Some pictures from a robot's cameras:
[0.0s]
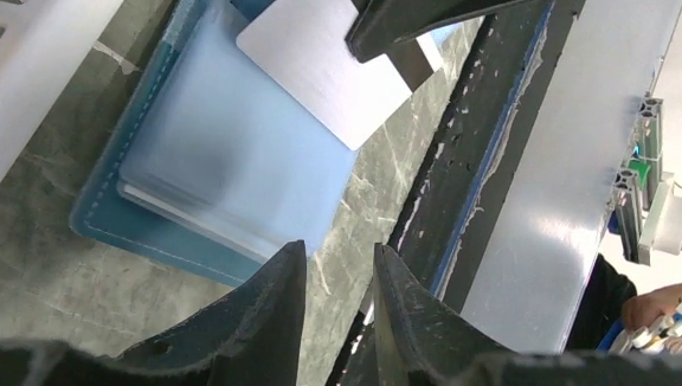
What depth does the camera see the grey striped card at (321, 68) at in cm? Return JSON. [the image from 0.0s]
{"value_cm": 17.5}
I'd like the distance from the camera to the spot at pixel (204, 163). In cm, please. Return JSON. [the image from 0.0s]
{"value_cm": 15.7}
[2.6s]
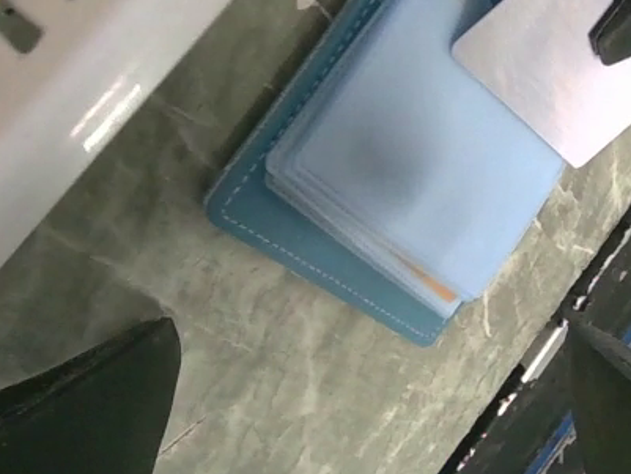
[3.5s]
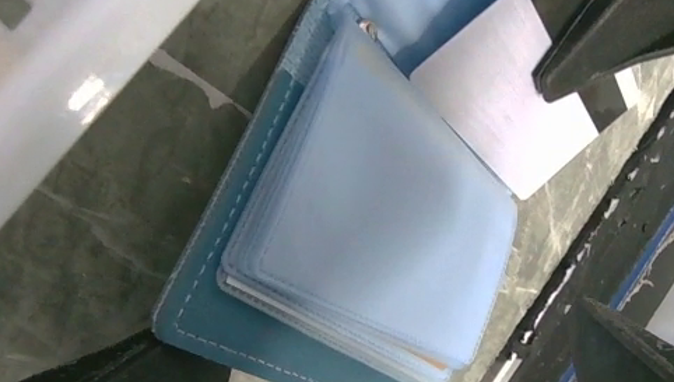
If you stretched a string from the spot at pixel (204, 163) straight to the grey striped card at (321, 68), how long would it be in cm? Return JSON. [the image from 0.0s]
{"value_cm": 5.2}
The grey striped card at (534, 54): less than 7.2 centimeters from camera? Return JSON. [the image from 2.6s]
{"value": false}
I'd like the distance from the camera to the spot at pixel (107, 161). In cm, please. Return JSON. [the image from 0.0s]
{"value_cm": 14.6}
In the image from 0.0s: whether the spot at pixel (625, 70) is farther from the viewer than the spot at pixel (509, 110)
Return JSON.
{"value": true}
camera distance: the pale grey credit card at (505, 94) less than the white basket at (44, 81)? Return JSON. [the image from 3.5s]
{"value": false}
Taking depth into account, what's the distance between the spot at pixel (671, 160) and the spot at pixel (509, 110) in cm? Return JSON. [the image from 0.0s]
{"value_cm": 209.7}
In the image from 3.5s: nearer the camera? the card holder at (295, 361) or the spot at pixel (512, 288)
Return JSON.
{"value": "card holder at (295, 361)"}
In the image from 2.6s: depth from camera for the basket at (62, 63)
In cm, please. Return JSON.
{"value_cm": 8.5}
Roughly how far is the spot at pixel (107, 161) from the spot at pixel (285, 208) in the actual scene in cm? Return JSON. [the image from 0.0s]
{"value_cm": 6.8}
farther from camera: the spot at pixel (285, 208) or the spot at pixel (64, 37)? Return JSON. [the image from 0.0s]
{"value": "spot at pixel (285, 208)"}
